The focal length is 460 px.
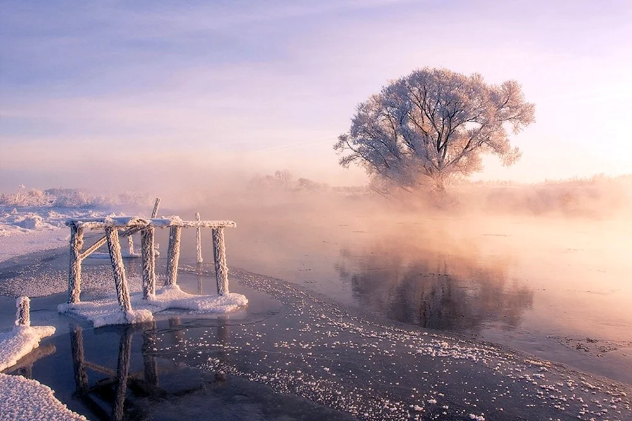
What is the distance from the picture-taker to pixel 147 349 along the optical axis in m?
8.48

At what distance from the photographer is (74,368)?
7.61 meters

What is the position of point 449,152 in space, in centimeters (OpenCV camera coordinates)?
(946, -414, 3284)

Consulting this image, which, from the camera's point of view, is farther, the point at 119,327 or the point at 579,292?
the point at 579,292

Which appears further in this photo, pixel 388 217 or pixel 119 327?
pixel 388 217

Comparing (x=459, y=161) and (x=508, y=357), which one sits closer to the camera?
(x=508, y=357)

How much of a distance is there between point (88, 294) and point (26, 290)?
198 centimetres

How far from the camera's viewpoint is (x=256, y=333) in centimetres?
941

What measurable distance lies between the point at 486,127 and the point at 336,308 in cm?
2380

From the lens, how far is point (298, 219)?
1417 inches

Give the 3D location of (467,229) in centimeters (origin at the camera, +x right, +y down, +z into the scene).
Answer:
(875, 107, 2670)

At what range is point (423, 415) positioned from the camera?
6160 mm

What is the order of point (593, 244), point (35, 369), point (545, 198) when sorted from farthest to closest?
point (545, 198) > point (593, 244) > point (35, 369)

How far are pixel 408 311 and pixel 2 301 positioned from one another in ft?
32.8

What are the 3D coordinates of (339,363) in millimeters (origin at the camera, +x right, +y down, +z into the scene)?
(389, 2583, 7816)

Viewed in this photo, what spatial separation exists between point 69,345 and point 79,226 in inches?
116

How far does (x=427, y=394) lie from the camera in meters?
6.76

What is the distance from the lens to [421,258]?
17906 millimetres

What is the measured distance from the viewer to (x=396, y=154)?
109 feet

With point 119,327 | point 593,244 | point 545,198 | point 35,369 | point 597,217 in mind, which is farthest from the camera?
point 545,198

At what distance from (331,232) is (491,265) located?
11.7 meters

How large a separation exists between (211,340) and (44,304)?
5.27 meters

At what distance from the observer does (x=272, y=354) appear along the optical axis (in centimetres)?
828
